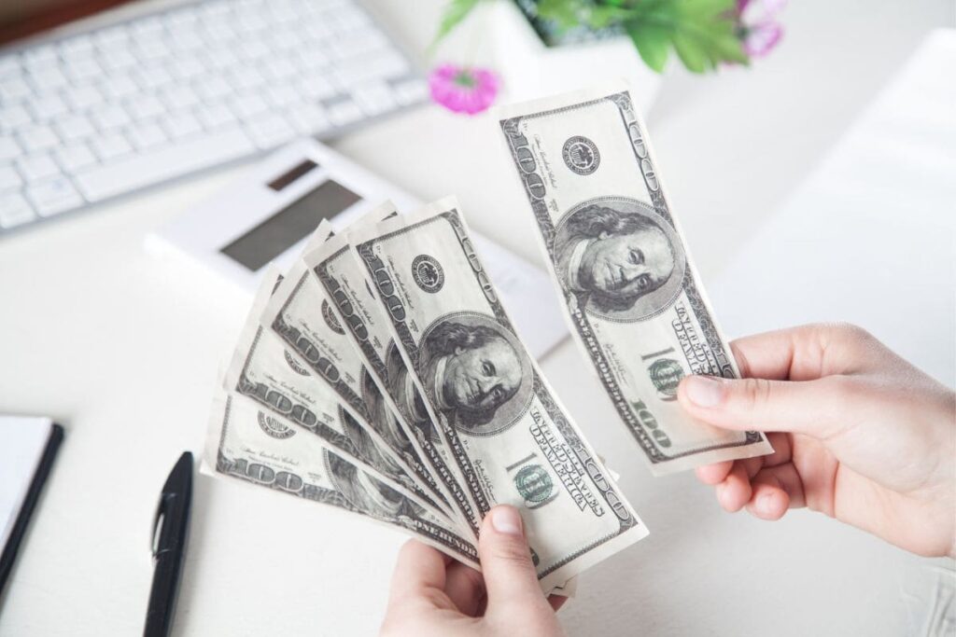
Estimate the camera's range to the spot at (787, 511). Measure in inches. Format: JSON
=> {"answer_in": 21.1}
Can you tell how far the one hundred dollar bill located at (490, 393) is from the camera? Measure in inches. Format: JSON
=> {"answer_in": 20.7}
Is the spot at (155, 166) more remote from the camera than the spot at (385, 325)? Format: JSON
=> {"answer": true}
